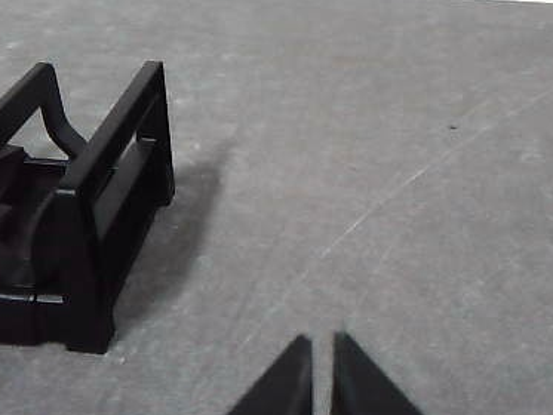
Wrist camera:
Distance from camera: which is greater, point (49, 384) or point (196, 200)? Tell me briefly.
Comparing how far point (49, 384) and point (196, 200) are from the camera, the farther is point (196, 200).

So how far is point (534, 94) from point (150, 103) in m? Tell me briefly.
Point (534, 94) and point (150, 103) are 0.308 m apart.

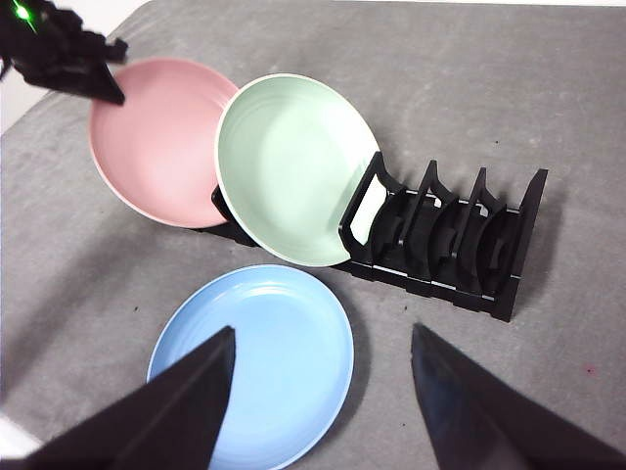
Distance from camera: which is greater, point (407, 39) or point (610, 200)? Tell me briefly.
Comparing how far point (407, 39) and point (610, 200) are from the camera, the farther is point (407, 39).

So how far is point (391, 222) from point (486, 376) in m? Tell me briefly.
Point (391, 222) and point (486, 376) are 0.382 m apart.

